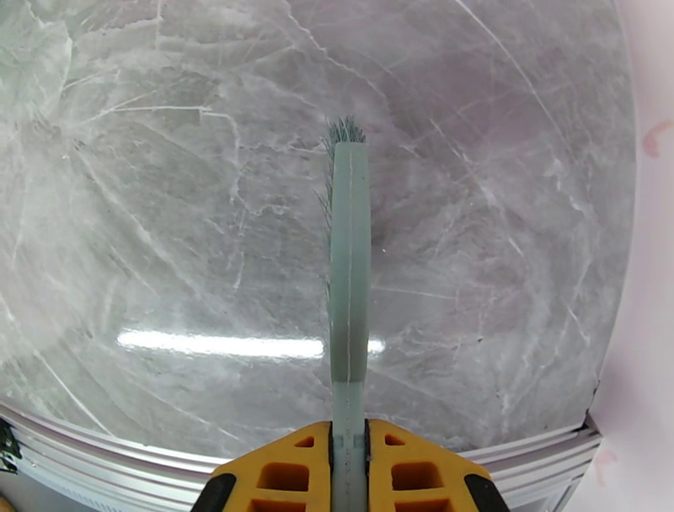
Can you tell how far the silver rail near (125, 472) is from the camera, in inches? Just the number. 11
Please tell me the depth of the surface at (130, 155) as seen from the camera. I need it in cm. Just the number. 21
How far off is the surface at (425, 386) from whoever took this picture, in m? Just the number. 0.27
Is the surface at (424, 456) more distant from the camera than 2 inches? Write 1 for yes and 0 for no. 1
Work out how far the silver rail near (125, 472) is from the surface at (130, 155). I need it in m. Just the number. 0.33
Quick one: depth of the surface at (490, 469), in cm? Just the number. 31
